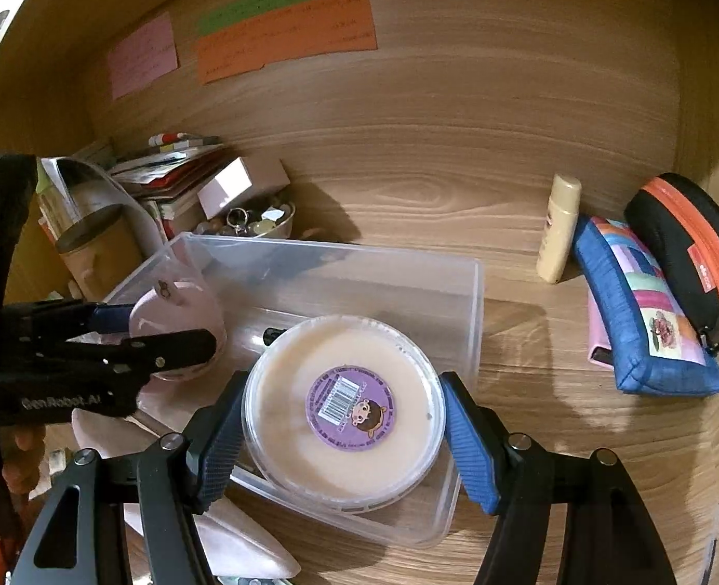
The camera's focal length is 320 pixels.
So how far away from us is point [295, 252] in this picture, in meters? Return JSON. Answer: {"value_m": 0.229}
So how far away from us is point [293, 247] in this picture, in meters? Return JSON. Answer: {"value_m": 0.226}
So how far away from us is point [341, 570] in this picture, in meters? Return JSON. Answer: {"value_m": 0.117}
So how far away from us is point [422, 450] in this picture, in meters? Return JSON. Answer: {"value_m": 0.091}
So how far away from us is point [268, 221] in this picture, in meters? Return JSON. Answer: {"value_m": 0.298}
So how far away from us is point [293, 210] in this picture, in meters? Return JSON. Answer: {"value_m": 0.325}
